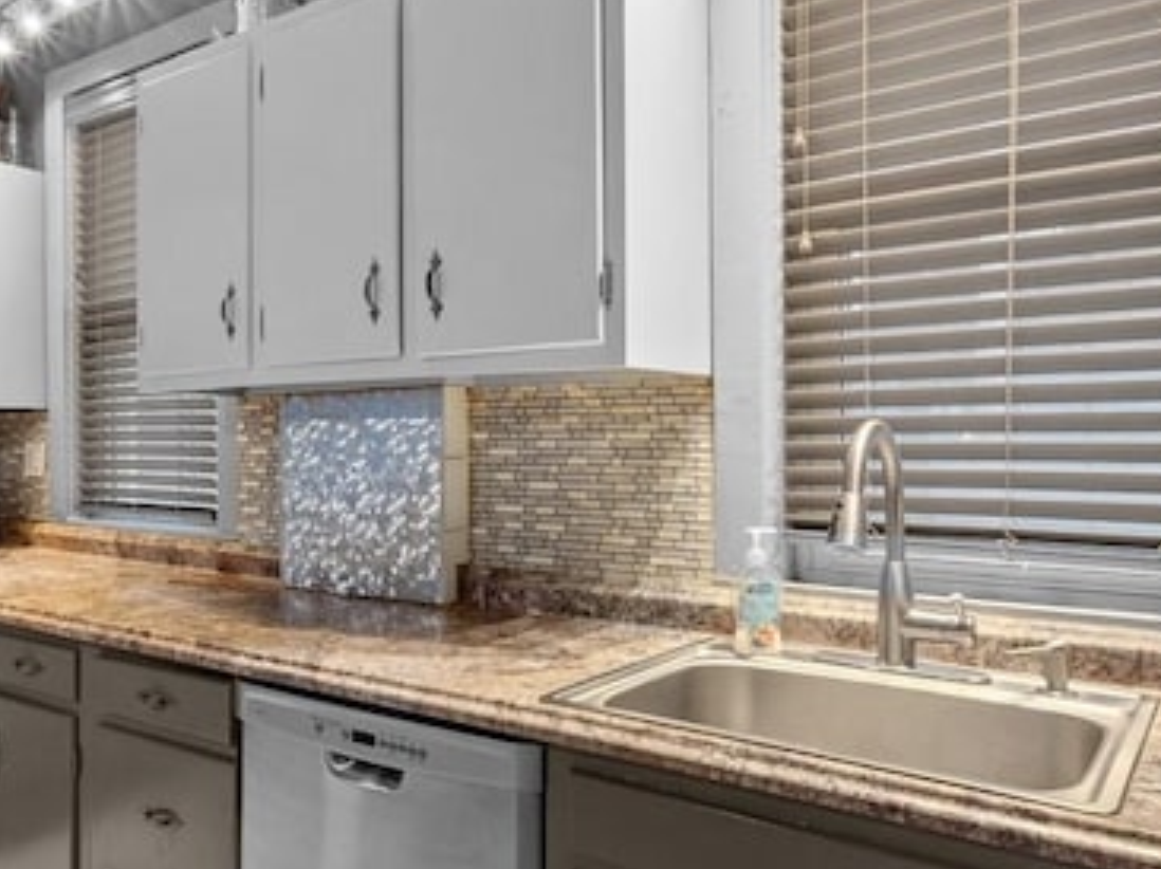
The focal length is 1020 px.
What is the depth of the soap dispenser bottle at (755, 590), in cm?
185.7
